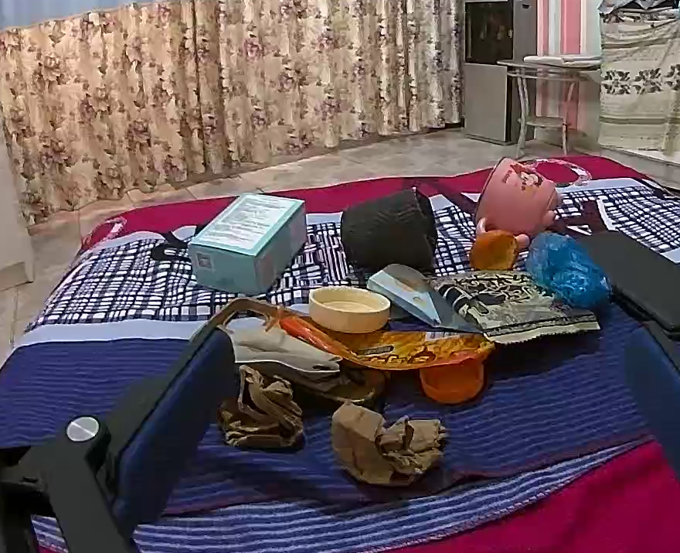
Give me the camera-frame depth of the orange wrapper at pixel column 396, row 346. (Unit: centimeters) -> 33.1cm
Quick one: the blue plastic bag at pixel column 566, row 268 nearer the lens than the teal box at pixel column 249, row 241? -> Yep
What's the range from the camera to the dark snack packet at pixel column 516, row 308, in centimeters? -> 31.8cm
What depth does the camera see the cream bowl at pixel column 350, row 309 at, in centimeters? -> 36.4cm
